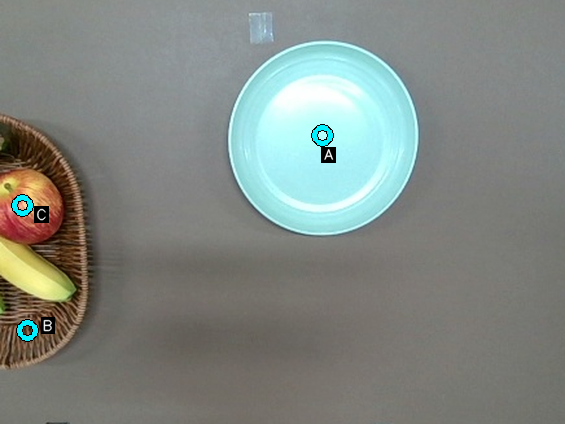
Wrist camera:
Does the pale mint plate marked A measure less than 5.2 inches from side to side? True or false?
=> false
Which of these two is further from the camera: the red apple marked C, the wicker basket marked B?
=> the wicker basket
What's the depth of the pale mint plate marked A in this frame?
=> 21.2 inches
